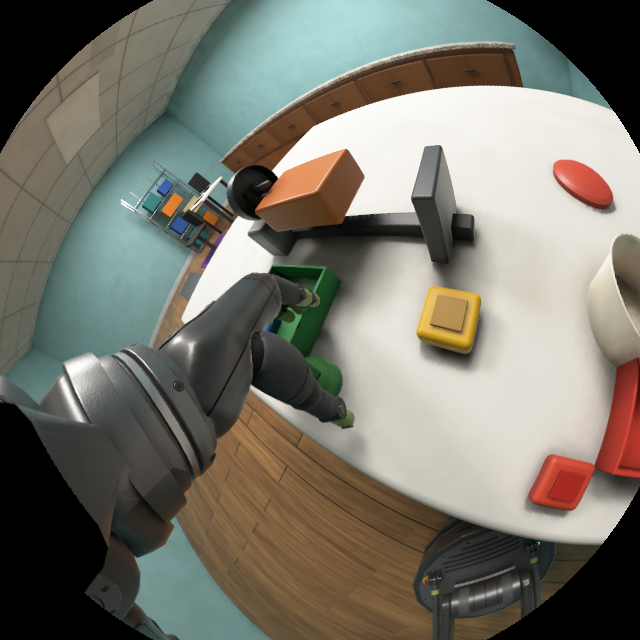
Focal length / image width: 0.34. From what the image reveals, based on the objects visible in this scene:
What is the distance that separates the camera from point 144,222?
3.122 meters

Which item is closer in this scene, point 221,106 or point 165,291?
point 221,106

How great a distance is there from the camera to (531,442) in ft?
0.295

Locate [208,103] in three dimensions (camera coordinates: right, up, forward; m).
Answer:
(-2.126, 4.128, 2.248)

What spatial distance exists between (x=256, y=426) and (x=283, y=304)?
4.355 ft

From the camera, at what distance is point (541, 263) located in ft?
0.414

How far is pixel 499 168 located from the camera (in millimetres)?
177

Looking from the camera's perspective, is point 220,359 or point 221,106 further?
point 221,106

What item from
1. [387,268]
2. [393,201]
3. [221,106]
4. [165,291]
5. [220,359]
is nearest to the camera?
[220,359]

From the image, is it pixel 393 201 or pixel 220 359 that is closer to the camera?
pixel 220 359

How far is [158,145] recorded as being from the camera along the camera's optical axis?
2.667m

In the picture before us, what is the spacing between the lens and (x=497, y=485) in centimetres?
9.2

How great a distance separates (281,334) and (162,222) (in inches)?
196.62

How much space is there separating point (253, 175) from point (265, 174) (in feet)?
0.071

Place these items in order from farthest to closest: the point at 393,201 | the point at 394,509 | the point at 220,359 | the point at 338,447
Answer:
the point at 394,509 → the point at 393,201 → the point at 338,447 → the point at 220,359

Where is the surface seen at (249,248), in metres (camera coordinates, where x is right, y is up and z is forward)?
(-0.162, 0.164, 0.463)

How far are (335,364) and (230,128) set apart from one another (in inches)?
200.55

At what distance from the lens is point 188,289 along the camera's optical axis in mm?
3246

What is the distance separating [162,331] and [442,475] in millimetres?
4728

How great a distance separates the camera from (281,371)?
9.9cm

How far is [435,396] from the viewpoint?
0.155 meters

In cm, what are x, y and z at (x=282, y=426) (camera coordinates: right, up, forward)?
(-22.0, -62.5, 116.0)

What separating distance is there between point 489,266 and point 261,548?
1.804 m
